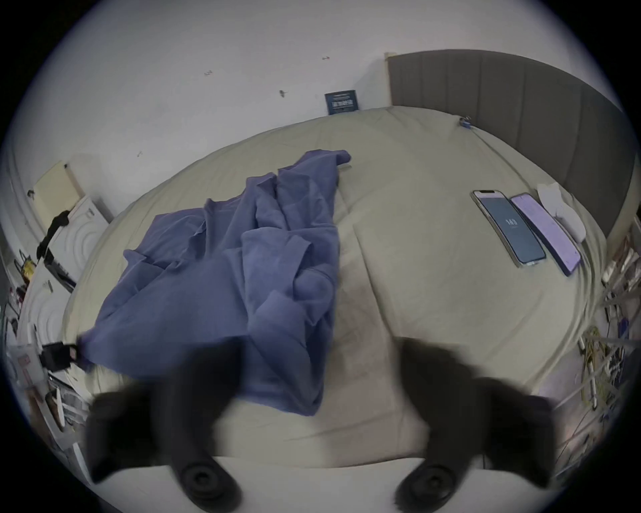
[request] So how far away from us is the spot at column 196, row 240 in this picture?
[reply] 26.2 cm
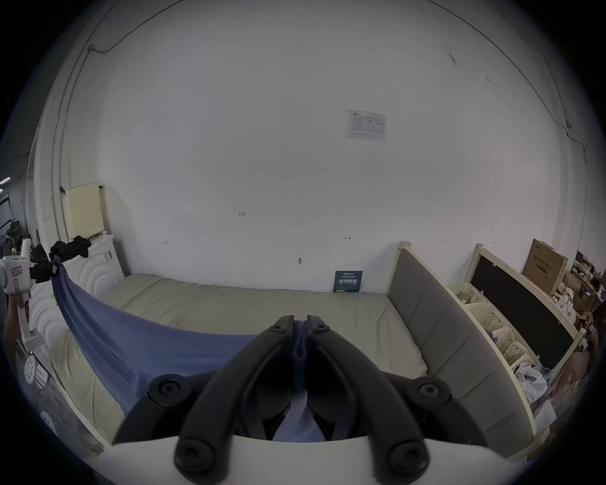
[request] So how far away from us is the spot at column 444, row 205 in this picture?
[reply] 90.4 cm
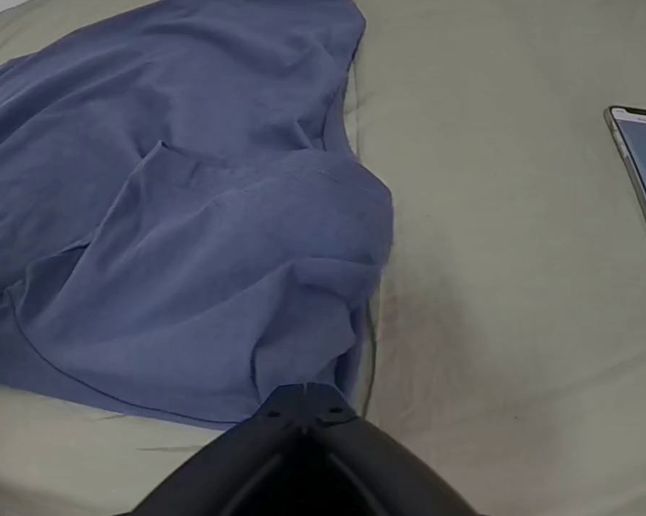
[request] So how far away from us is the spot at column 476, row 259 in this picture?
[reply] 20.8 cm
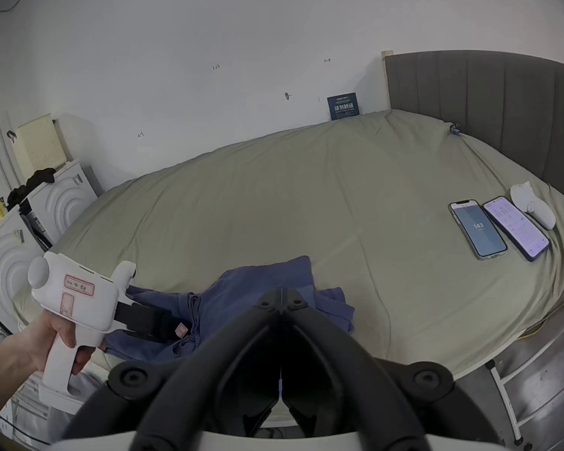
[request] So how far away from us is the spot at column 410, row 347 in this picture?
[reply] 20.5 cm
